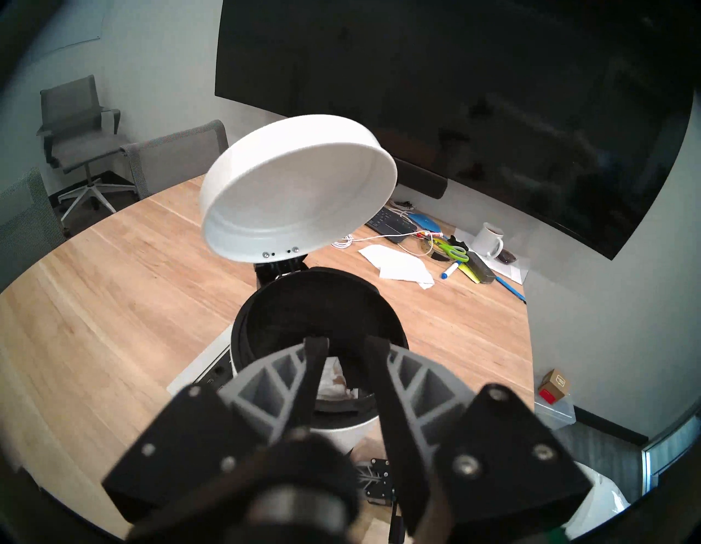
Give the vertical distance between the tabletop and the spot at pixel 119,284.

approximately 0.0 cm

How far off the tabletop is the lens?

approximately 44.2 cm

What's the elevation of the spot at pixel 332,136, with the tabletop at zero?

approximately 40.0 cm

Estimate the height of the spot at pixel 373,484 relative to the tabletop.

approximately 6.5 cm

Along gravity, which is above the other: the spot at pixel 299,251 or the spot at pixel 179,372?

the spot at pixel 299,251

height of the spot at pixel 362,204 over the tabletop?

approximately 31.6 cm

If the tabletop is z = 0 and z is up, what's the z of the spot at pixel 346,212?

approximately 29.8 cm

